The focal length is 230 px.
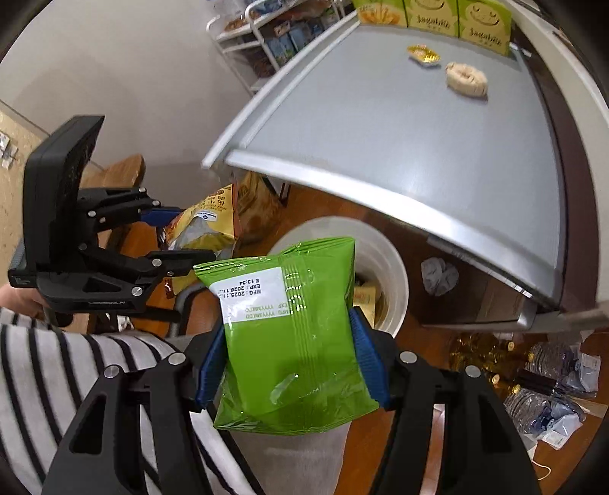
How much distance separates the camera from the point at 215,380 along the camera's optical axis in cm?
8.0

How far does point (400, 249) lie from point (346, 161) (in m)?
0.746

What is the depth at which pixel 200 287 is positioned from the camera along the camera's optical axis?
93.6 centimetres

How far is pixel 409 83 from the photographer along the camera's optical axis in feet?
0.663

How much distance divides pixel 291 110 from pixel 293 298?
0.248 meters

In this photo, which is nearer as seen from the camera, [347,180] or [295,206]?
[347,180]

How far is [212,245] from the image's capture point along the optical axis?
170 millimetres

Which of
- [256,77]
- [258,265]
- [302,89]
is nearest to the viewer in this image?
[258,265]

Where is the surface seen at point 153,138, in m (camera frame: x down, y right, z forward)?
(-0.358, -0.422, 0.549)

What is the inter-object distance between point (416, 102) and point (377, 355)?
0.853ft

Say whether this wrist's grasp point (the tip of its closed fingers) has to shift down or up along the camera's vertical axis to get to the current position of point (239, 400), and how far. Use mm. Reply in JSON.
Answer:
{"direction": "down", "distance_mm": 29}

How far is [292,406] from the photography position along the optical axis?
91 mm

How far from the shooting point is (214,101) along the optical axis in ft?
2.093

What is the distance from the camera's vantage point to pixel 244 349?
0.096 meters

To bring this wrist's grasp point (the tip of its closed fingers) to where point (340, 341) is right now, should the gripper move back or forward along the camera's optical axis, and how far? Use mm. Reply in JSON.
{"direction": "back", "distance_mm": 28}

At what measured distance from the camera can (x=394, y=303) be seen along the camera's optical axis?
39.9 cm

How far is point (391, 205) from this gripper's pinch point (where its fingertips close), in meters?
0.114

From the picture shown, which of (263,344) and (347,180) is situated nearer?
(263,344)

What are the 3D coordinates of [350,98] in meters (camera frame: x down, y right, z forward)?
(-0.186, 0.067, 0.224)

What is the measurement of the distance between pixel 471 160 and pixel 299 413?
23.5cm

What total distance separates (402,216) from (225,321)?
14.2 centimetres

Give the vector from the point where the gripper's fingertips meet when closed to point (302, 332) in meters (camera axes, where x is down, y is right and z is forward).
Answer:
(-0.003, 0.003, -0.029)

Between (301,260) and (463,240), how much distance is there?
0.407 feet

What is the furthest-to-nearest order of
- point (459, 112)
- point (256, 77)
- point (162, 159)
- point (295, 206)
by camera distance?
point (295, 206), point (256, 77), point (162, 159), point (459, 112)

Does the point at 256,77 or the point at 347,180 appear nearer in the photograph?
the point at 347,180

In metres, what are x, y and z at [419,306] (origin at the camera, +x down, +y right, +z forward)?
(0.183, 0.465, 0.762)

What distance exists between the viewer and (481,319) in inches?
9.11
